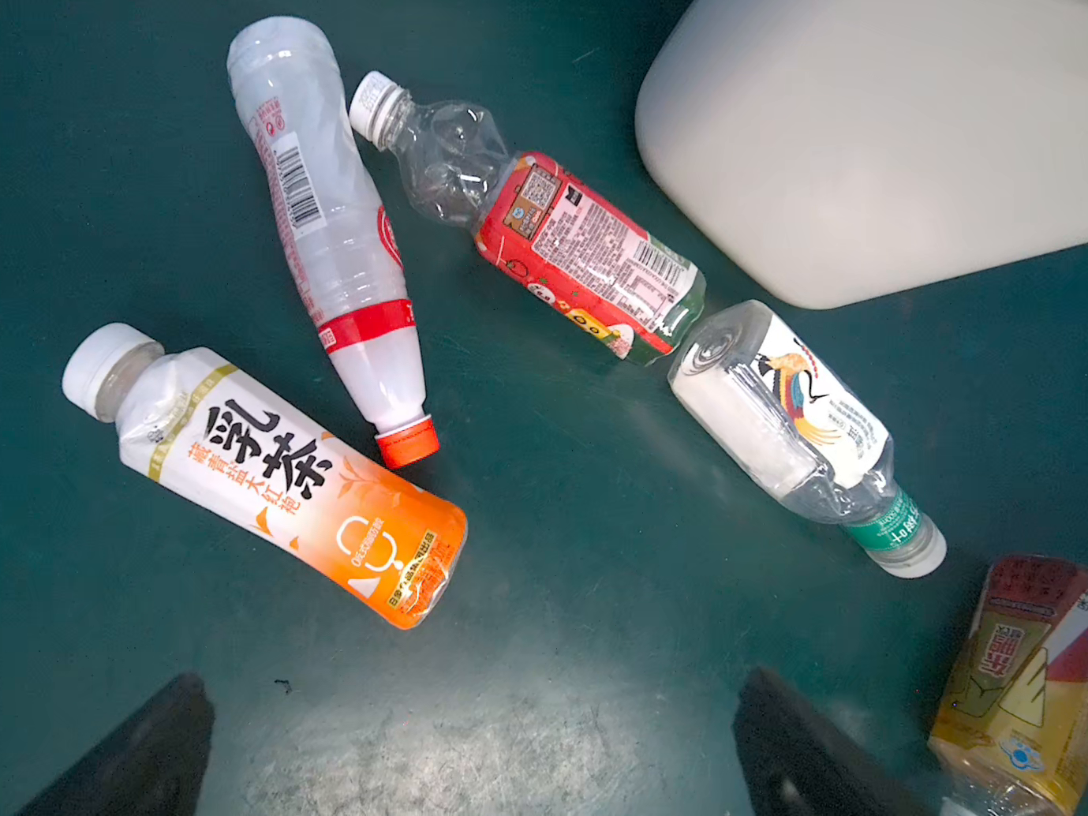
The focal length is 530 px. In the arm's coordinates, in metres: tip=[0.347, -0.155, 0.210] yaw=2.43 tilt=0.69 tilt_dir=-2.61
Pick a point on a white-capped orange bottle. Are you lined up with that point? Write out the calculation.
White-capped orange bottle: pixel (216, 439)
Spot straight below the gripper: (385, 561)
Offset right in the image ≈ -0.072 m
Offset up in the image ≈ 0.049 m
Image right, in the arm's axes = (cos(yaw), sin(yaw)) = (cos(2.43), sin(2.43)) = (-0.757, 0.653)
Image up, in the arm's axes = (-sin(yaw), cos(yaw)) = (-0.653, -0.757)
Move = offset right × image right + offset up × image up = -0.072 × (-0.757, 0.653) + 0.049 × (-0.653, -0.757) = (0.023, -0.084) m
Target = tip + move = (0.347, -0.155) + (0.023, -0.084) = (0.370, -0.239) m
Distance to move = √(0.023² + (-0.084)²) = 0.087 m
Lined up (within 0.02 m)? 0.087 ≥ 0.02, so no
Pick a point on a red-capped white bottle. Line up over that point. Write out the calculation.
Red-capped white bottle: pixel (285, 71)
Spot straight below the gripper: (385, 561)
Offset right in the image ≈ -0.052 m
Offset up in the image ≈ 0.206 m
Image right, in the arm's axes = (cos(yaw), sin(yaw)) = (cos(2.43), sin(2.43)) = (-0.757, 0.653)
Image up, in the arm's axes = (-sin(yaw), cos(yaw)) = (-0.653, -0.757)
Move = offset right × image right + offset up × image up = -0.052 × (-0.757, 0.653) + 0.206 × (-0.653, -0.757) = (-0.095, -0.190) m
Target = tip + move = (0.347, -0.155) + (-0.095, -0.190) = (0.252, -0.345) m
Distance to move = √((-0.095)² + (-0.190)²) = 0.212 m
Lined up before the move (within 0.02 m)? 0.212 ≥ 0.02, so no
